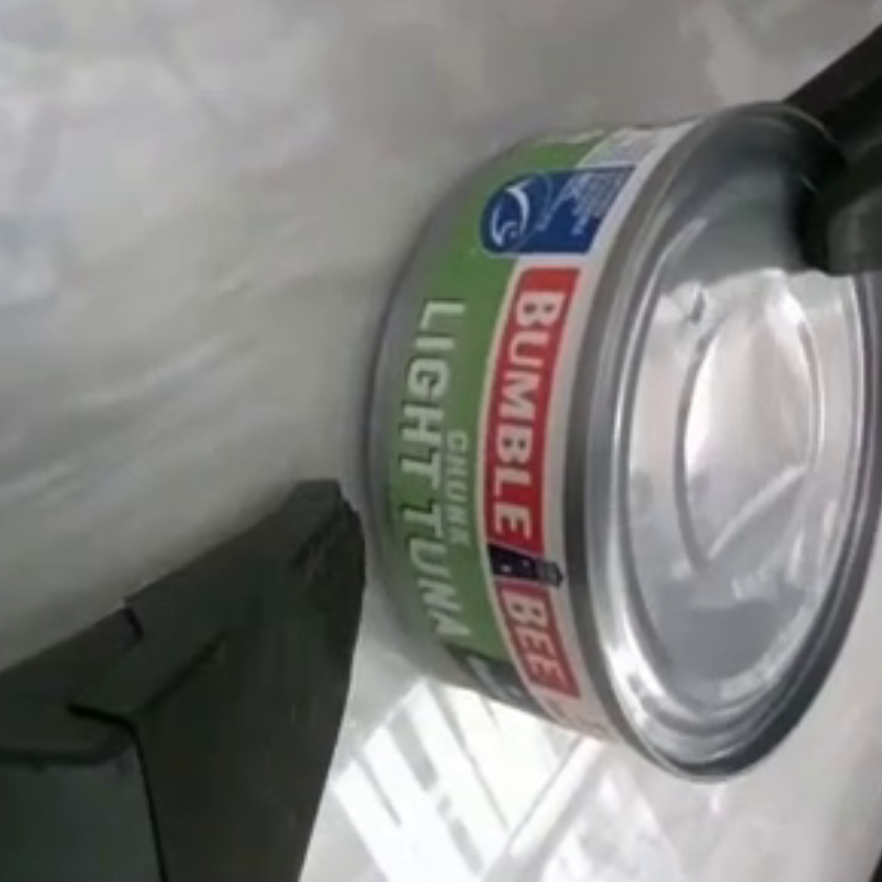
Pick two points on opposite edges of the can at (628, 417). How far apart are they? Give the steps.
True size ≈ 6.7 cm
Opposite edges: (628, 129), (628, 743)
Size in the image = 743 − 129 = 614 px
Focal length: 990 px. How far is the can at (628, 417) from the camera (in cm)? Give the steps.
Distance = focal length × true size / size in the image = 990 × 6.7 / 614 = 10.8 cm
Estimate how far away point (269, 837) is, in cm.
7.9
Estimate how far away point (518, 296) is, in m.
0.103
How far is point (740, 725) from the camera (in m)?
0.121
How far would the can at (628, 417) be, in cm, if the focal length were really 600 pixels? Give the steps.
Distance = focal length × true size / size in the image = 600 × 6.7 / 614 = 6.5 cm
